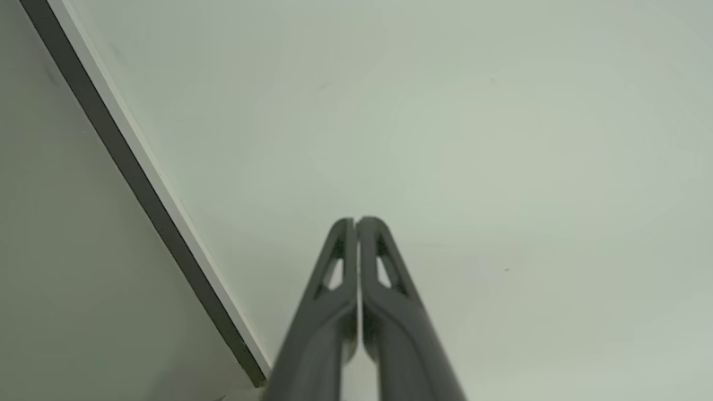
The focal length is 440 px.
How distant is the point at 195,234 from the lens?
786 mm

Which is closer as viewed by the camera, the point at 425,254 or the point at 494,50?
the point at 494,50

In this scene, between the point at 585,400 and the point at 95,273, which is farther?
the point at 585,400

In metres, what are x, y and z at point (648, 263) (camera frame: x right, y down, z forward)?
(0.511, 0.110, 0.757)

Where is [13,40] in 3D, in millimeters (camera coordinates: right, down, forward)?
(-473, -221, 574)

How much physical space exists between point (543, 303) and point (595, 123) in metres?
0.361

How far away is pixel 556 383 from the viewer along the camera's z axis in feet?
3.086

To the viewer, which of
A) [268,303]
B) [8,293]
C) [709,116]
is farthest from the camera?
[268,303]

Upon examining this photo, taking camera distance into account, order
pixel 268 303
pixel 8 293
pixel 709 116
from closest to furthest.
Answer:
pixel 8 293, pixel 709 116, pixel 268 303

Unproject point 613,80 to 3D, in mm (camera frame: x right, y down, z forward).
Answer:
(356, -167, 600)

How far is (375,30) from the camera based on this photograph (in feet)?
1.913

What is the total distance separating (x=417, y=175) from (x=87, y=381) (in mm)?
567

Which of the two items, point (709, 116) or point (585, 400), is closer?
point (709, 116)

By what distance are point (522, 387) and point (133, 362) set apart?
0.785 meters

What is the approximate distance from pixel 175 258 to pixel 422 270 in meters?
0.468

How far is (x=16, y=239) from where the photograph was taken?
1.748 feet

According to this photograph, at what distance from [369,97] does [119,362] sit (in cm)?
55.5

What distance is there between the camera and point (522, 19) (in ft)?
1.858

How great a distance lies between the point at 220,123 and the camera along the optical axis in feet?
2.197

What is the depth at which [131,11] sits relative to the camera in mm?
587

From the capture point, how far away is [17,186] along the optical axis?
0.545 metres

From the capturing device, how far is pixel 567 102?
2.034ft

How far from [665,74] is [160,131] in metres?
0.745
